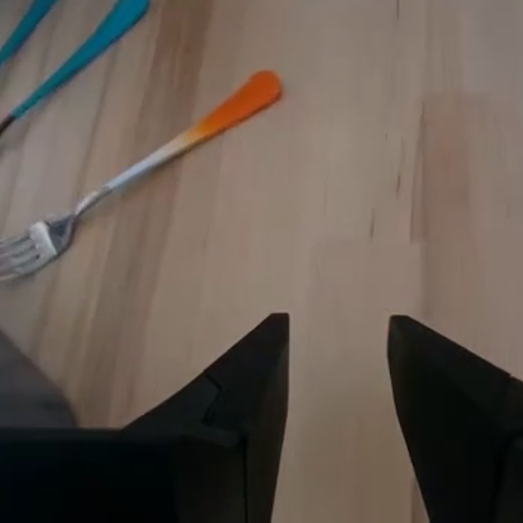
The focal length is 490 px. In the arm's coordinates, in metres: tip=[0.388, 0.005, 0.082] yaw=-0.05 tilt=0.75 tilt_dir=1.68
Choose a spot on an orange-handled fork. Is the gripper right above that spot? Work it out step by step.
Orange-handled fork: at (143, 167)
Going straight down, the gripper lands at: (363, 392)
Offset right in the image: about -0.097 m
Offset up in the image: about 0.102 m
Image right, in the arm's axes = (cos(yaw), sin(yaw)) = (cos(-0.05), sin(-0.05)) = (0.999, -0.050)
Image up, in the arm's axes = (-sin(yaw), cos(yaw)) = (0.050, 0.999)
Move = offset right * image right + offset up * image up = -0.097 * (0.999, -0.050) + 0.102 * (0.050, 0.999) = (-0.092, 0.107) m
Target = tip + move = (0.388, 0.005) + (-0.092, 0.107) = (0.296, 0.112) m
Distance to move = sqrt((-0.092)^2 + 0.107^2) = 0.141 m
Lined up (within 0.02 m)? 0.141 >= 0.02, so no
